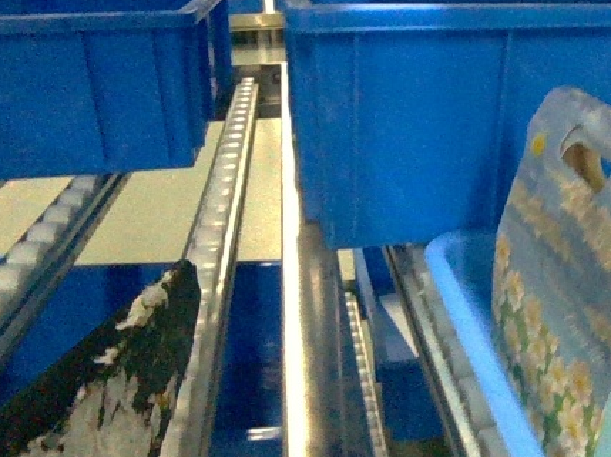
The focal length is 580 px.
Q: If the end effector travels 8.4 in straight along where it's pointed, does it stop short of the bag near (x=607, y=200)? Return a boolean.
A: false
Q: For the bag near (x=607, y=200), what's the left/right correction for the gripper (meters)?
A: right by 0.078
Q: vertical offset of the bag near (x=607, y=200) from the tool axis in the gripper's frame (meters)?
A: down by 0.065
